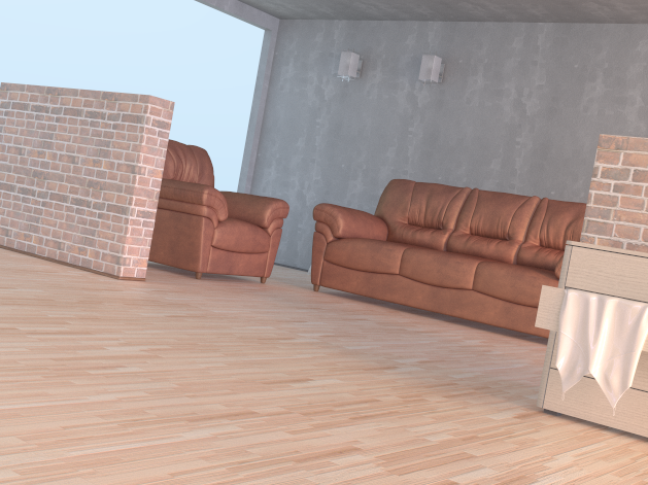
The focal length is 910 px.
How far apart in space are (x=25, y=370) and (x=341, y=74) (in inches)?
261

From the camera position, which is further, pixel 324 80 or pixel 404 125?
pixel 324 80

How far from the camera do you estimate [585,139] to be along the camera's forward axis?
24.4 ft

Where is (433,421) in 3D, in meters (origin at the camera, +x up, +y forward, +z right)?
(-0.53, 2.74, 0.33)

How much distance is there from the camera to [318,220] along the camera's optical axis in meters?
6.73

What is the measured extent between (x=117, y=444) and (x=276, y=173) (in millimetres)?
7391

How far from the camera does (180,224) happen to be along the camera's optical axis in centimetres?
605

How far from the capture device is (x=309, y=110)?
29.6ft

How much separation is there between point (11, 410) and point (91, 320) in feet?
4.87

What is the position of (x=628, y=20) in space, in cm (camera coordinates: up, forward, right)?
(173, 720, 237)

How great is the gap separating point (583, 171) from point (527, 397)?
4.29 metres

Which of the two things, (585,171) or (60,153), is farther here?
(585,171)

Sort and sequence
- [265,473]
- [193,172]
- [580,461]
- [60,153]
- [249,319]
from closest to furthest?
[265,473], [580,461], [249,319], [60,153], [193,172]

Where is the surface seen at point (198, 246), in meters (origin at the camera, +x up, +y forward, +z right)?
(-0.03, 5.97, -0.83)

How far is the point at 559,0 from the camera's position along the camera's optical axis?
697cm

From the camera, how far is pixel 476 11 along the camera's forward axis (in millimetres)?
7721

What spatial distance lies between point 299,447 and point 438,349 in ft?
8.06

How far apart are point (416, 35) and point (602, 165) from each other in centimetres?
504

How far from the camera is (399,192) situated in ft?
23.7

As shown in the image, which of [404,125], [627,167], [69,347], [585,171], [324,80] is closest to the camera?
[69,347]

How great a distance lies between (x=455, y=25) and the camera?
8.18 meters

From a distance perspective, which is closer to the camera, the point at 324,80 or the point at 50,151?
the point at 50,151

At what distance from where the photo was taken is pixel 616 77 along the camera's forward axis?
7332mm
